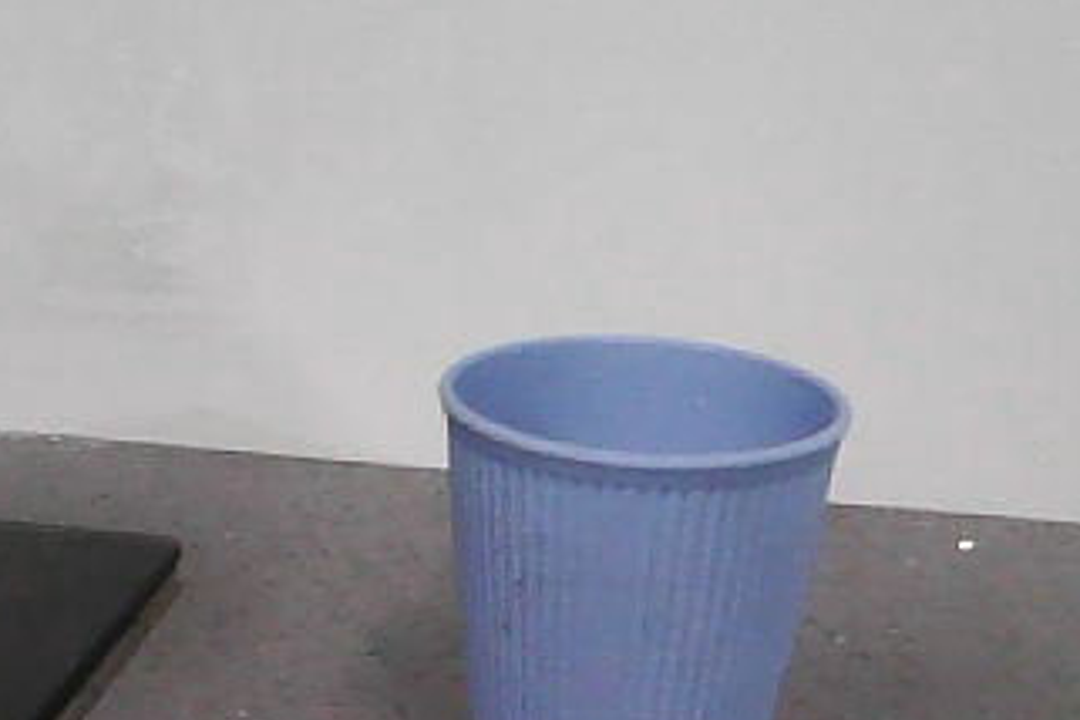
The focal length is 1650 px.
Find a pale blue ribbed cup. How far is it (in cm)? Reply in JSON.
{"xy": [637, 482], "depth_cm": 29.3}
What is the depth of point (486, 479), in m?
0.312
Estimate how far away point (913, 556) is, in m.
0.537
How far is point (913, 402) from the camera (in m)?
0.564
